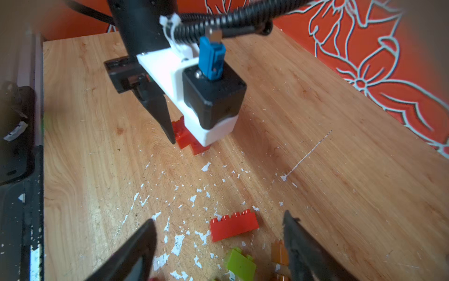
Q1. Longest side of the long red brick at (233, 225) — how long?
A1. 6 centimeters.

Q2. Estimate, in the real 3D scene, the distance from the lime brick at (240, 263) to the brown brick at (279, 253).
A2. 5 centimeters.

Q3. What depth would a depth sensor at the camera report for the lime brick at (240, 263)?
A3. 19 centimeters.

